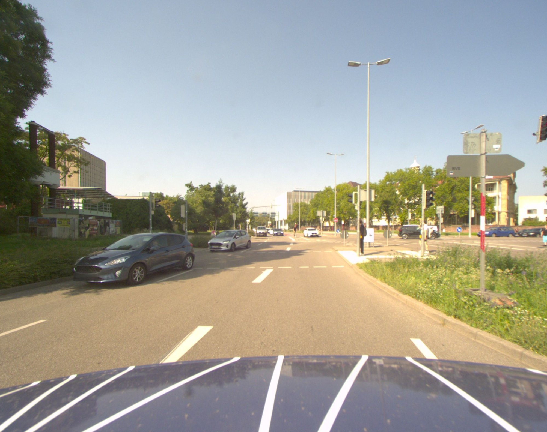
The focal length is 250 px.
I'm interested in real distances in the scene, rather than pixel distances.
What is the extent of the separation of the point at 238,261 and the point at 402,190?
227 feet

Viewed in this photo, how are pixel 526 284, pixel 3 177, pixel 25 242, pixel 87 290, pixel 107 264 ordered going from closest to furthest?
pixel 526 284 < pixel 107 264 < pixel 87 290 < pixel 3 177 < pixel 25 242

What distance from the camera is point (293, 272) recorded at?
8920 millimetres

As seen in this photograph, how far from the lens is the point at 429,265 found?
6.41 metres

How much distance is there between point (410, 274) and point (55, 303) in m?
8.99

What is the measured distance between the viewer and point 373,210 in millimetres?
76690

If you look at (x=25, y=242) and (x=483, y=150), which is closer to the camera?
(x=483, y=150)

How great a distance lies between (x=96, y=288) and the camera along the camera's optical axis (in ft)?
24.1

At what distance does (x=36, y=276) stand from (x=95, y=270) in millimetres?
2169

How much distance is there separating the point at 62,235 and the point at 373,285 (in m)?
23.2

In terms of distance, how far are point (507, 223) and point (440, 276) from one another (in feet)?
277

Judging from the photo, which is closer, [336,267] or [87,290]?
[87,290]

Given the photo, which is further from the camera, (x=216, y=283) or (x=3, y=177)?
(x=3, y=177)

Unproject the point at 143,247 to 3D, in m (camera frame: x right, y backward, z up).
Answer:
(-4.51, -8.78, -1.12)

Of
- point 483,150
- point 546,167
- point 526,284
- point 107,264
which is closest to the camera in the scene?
point 483,150

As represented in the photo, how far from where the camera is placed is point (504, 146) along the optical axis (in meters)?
3.85

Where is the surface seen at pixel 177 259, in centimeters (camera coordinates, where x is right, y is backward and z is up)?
(-338, -880, -154)

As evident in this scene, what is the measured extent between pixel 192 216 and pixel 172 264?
1302 inches

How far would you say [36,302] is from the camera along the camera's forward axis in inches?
239

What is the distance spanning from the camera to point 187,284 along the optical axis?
25.2ft

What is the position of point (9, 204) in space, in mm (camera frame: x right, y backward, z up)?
(-15516, -15252, 644)

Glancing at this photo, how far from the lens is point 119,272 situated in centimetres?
658

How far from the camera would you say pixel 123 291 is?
6.90m
